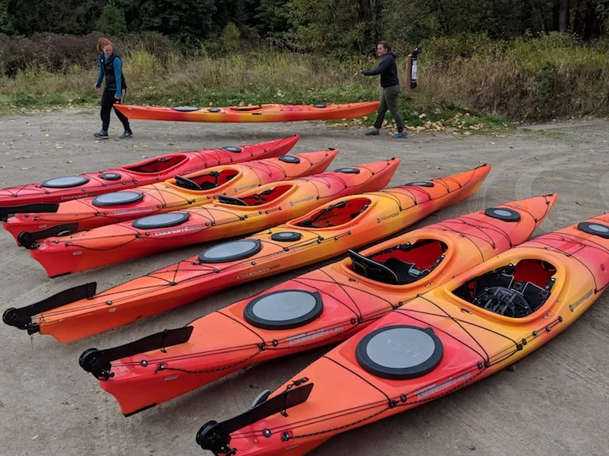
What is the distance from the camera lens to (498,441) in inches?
110

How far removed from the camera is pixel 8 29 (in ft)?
104

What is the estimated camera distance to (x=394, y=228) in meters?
5.24

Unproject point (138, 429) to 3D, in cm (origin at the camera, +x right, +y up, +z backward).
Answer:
(-93, -113, -284)

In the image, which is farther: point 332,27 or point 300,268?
point 332,27

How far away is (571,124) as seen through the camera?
11.3m

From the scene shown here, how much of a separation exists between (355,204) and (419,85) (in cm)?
734

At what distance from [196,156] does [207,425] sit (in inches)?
199

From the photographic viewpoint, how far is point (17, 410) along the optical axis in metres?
2.95

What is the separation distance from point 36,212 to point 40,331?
6.72 feet

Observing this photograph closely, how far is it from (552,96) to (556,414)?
1093 centimetres

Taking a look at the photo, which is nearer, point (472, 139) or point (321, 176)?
point (321, 176)

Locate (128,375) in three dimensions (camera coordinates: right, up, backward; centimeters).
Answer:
(-93, -78, -267)

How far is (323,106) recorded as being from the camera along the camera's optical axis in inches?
382

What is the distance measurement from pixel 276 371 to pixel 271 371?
0.03 metres

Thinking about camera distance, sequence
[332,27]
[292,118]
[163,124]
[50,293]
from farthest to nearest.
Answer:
[332,27]
[163,124]
[292,118]
[50,293]

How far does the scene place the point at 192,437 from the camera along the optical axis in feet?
9.14

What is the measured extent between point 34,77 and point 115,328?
47.6 feet

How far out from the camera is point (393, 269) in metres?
4.33

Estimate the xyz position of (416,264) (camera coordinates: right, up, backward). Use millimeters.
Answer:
(979, -320, -4515)

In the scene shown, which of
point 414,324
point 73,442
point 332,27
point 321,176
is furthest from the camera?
point 332,27

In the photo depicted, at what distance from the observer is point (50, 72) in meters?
16.4

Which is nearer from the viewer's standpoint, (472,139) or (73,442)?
(73,442)
